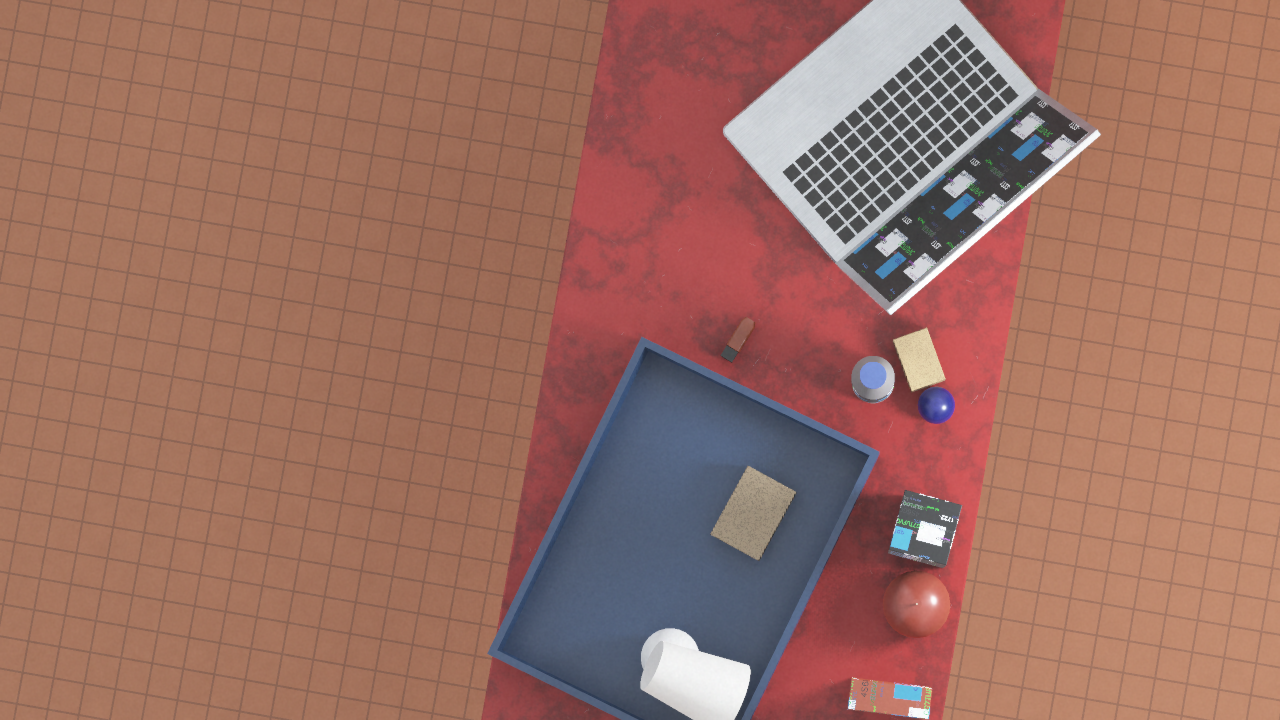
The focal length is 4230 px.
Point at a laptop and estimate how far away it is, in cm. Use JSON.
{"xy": [905, 141], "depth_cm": 486.8}
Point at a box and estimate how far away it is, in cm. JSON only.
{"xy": [753, 513], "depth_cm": 482.5}
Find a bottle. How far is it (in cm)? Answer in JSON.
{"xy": [873, 379], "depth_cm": 473.4}
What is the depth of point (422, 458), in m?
5.557
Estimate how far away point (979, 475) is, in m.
4.850
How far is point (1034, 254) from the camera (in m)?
5.531
